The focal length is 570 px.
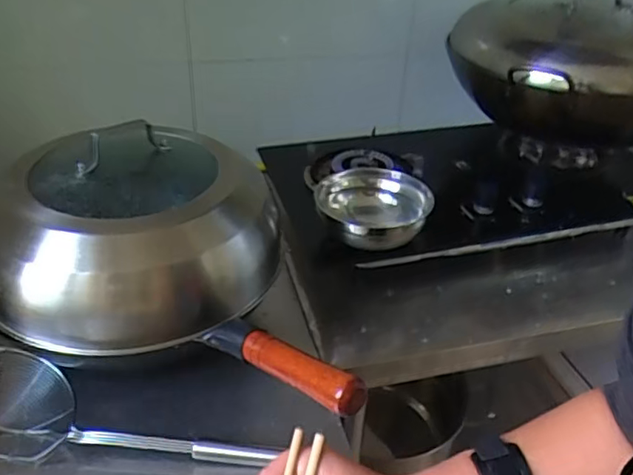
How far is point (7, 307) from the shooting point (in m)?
0.57

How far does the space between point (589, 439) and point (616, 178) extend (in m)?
0.75

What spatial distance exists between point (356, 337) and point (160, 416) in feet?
0.96

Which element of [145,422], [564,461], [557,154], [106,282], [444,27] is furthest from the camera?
[444,27]

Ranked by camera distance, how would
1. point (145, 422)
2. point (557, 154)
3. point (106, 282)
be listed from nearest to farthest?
point (106, 282) → point (145, 422) → point (557, 154)

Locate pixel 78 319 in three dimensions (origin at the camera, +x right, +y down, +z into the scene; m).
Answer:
(-0.238, 0.082, 0.566)

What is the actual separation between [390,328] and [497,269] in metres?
0.25

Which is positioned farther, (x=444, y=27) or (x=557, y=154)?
(x=444, y=27)

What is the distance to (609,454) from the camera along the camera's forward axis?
403 millimetres

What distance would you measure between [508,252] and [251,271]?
1.763 ft

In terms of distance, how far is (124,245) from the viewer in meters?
0.57

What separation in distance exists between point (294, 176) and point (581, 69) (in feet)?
1.79

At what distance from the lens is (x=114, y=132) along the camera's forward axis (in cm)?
66.1

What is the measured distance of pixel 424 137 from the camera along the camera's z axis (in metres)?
1.19

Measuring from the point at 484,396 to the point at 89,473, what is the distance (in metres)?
0.87

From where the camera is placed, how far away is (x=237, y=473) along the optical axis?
61.2cm

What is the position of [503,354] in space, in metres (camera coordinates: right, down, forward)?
(0.284, 0.178, 0.864)

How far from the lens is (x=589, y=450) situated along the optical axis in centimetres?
40.9

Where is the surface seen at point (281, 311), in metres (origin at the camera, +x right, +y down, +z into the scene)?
(-0.051, 0.107, 0.826)

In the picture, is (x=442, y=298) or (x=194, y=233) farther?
(x=442, y=298)

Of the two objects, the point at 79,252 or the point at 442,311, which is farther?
the point at 442,311

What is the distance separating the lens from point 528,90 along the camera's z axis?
86.3cm

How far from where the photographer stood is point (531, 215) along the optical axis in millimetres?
918
